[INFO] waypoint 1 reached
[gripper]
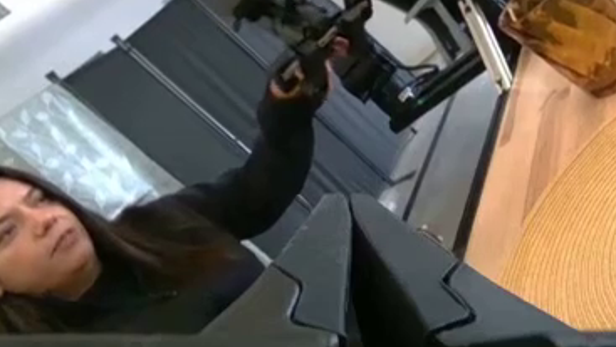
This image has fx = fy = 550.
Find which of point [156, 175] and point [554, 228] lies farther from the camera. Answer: point [156, 175]
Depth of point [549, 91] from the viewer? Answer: approximately 2.0 ft
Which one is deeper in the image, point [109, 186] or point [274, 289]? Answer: point [109, 186]
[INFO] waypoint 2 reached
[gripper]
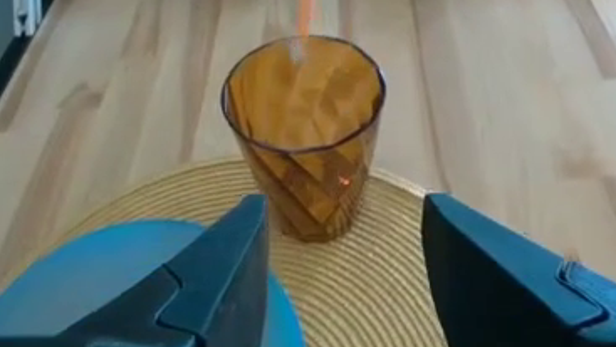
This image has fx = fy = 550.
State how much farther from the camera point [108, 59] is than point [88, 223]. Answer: approximately 0.4 ft
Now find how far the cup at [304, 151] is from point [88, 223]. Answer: approximately 0.7 ft
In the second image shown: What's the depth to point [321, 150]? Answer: approximately 0.9 ft
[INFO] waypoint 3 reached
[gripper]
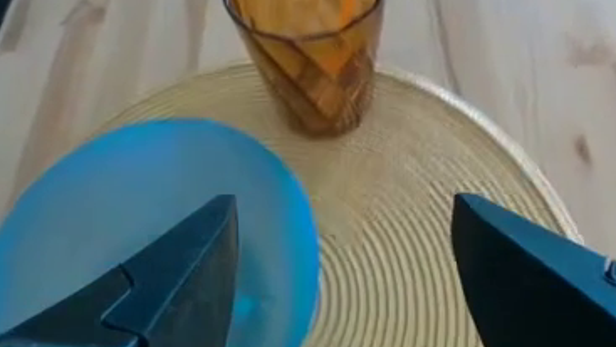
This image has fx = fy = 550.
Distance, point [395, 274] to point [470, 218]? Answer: approximately 0.7 ft
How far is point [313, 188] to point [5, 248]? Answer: approximately 0.6 ft
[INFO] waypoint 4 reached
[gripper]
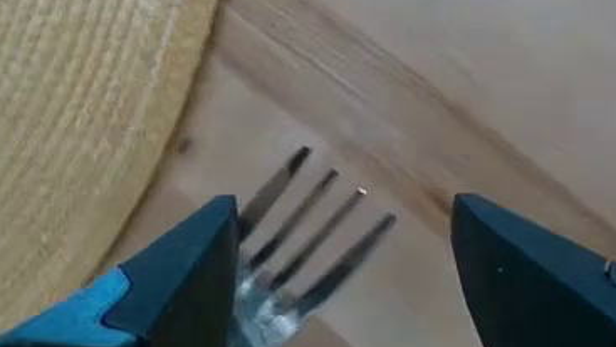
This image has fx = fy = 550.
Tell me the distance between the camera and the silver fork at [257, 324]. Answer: approximately 0.4 ft
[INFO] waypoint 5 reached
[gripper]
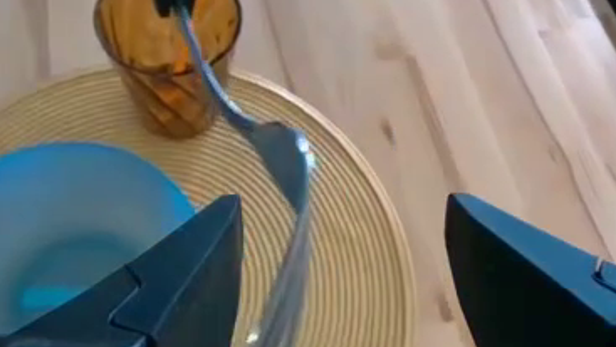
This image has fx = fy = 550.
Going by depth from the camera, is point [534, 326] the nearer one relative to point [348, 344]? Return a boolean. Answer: true
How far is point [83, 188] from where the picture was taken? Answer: approximately 1.2 ft
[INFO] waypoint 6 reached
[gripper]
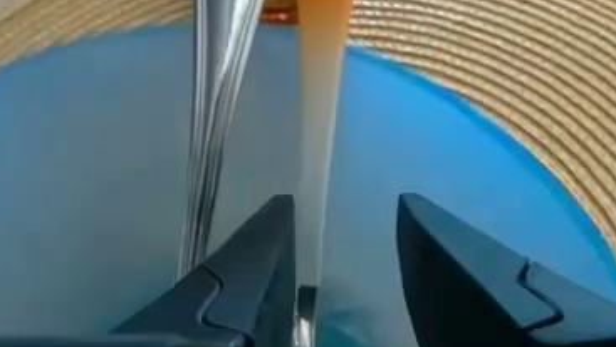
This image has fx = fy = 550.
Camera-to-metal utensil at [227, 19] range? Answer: approximately 0.4 ft
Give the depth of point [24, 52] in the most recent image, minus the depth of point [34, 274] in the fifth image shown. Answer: -0.5 ft
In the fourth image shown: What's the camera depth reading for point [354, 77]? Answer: approximately 0.4 ft
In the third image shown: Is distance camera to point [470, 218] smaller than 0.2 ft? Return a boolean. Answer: false
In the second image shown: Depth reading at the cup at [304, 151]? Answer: approximately 0.9 ft
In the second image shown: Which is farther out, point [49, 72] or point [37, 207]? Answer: point [49, 72]
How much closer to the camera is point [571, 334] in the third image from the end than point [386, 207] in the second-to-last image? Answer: 1.1 ft
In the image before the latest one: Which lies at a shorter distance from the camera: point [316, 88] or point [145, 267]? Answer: point [145, 267]
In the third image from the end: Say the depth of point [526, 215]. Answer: approximately 0.4 ft
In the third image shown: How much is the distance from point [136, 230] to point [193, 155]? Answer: approximately 0.2 ft
